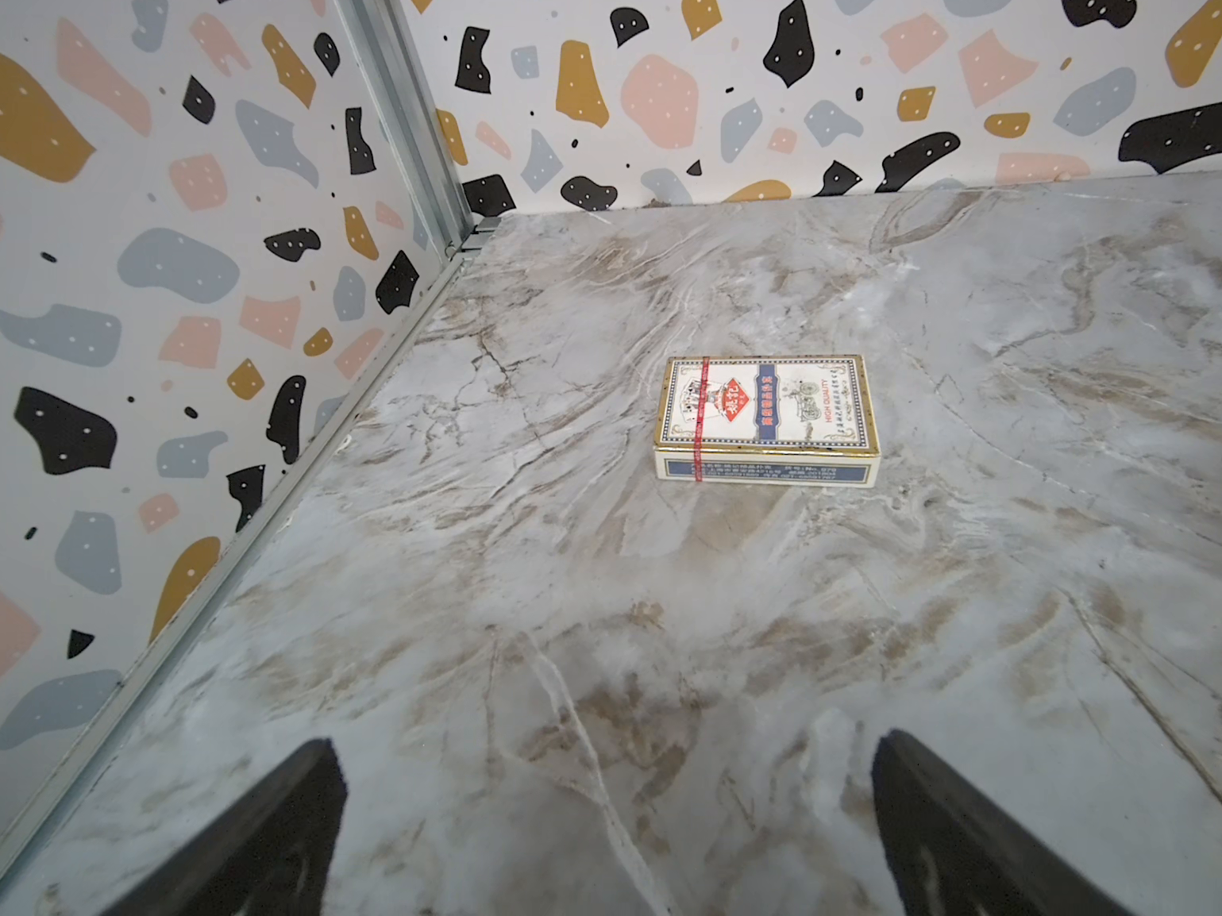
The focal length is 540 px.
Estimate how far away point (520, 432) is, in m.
0.273
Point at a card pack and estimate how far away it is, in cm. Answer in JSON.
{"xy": [765, 413], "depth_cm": 22.5}
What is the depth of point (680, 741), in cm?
16.7
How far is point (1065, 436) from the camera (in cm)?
21.4
